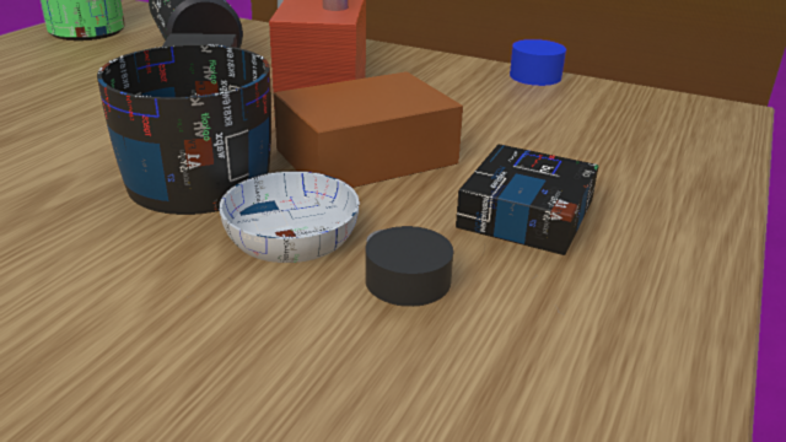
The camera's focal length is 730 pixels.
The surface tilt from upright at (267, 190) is 17°.
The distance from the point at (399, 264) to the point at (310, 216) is 8.8 centimetres.
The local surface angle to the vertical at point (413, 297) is 0°.
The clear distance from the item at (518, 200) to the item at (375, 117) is 3.0 centimetres.
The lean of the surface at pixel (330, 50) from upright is 0°.
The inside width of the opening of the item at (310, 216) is 7.4 centimetres.
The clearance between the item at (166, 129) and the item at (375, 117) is 1.3 centimetres.
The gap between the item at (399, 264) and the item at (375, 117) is 8.2 centimetres.
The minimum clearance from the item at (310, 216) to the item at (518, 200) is 5.6 centimetres.
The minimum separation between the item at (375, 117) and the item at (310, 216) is 0.7 centimetres.
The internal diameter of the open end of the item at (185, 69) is 9.4 centimetres.
